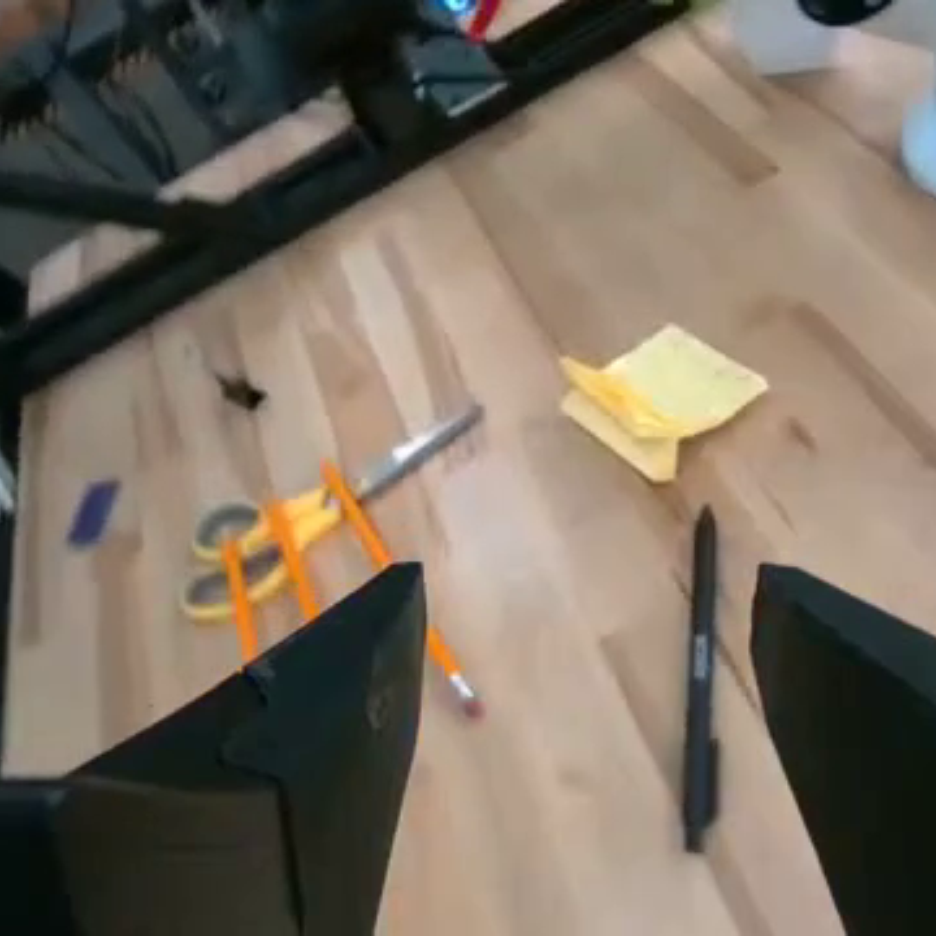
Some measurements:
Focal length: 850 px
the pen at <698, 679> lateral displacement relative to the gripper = 58 millimeters to the right
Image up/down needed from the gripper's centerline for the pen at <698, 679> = down
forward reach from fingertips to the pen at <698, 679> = 190 millimeters
